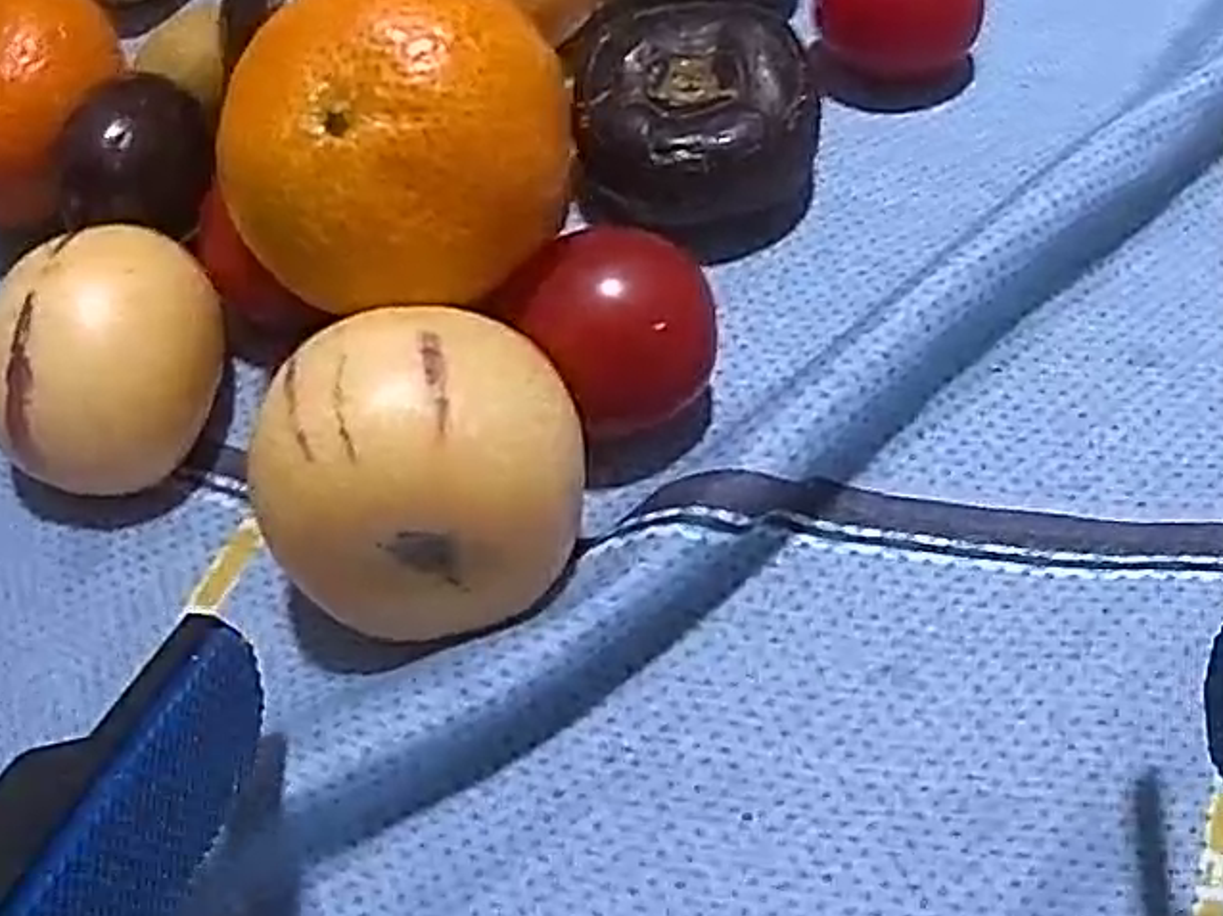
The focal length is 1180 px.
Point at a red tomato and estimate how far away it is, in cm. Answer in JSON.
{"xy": [899, 2], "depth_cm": 20.4}
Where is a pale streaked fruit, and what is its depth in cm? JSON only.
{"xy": [416, 476], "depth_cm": 12.4}
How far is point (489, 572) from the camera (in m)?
0.13
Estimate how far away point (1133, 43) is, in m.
0.23
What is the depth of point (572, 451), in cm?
13.6
